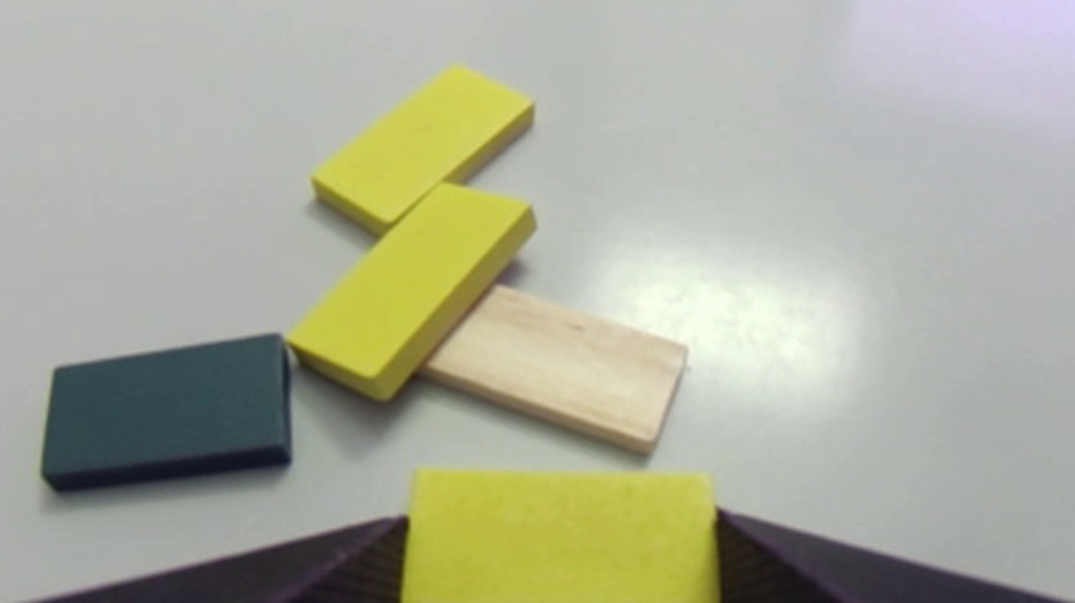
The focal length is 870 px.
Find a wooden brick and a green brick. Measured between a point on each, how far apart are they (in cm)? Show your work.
Wooden brick: pixel (560, 366), depth ~ 13.3 cm
Green brick: pixel (167, 412), depth ~ 12.5 cm
Offset across the image ~ 6.1 cm
Depth offset = 13.3 - 12.5 = 0.8 cm
Straight-line distance = sqrt(offset across the image**2 + depth offset**2) = sqrt(6.1**2 + 0.8**2) = 6.2 cm
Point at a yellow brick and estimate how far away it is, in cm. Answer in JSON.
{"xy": [556, 548], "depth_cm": 14.2}
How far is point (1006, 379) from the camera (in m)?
0.14
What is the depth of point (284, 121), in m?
0.17
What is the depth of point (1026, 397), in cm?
13.5
